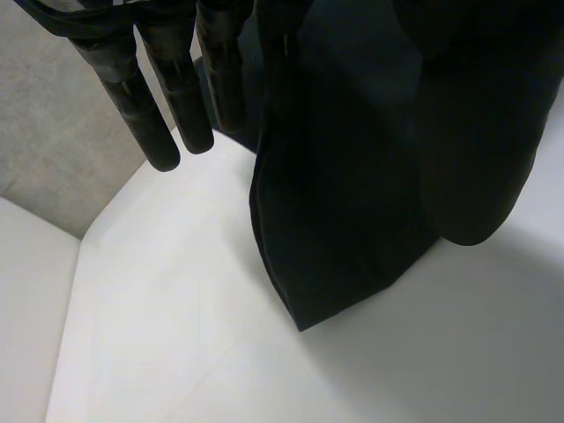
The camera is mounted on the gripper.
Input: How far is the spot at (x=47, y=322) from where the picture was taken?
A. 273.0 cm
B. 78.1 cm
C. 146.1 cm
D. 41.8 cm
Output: D
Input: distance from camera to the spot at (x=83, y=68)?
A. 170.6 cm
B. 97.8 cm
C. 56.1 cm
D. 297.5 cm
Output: C
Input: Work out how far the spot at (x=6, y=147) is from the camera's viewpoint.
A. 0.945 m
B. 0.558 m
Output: B
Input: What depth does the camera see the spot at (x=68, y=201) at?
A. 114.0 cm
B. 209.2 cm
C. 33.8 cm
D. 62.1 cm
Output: D
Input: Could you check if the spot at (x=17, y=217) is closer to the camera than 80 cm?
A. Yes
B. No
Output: A
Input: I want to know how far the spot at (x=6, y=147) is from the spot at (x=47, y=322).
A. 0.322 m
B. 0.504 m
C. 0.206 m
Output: A
